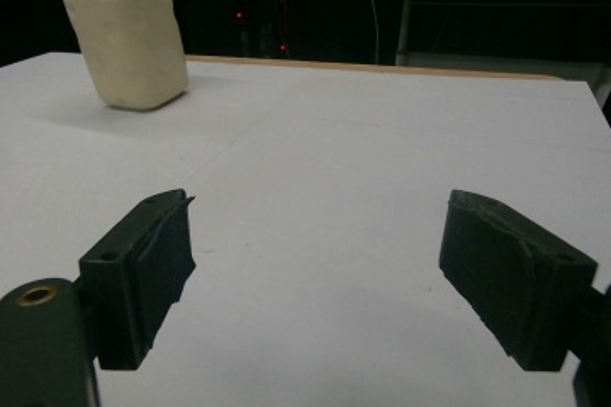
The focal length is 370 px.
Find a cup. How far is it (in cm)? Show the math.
Location: (131, 51)
Opposite edges: (85, 60), (180, 37)
Span in pixels = sqrt((180 - 85)**2 + (60 - 37)**2) = 98 px
Physical span ~ 9.7 cm
Distance = focal length * physical span / span in pixels = 370 * 9.7 / 98 = 36.6 cm
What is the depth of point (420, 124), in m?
0.318
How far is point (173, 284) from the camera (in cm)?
8.9
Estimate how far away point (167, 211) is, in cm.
8.6
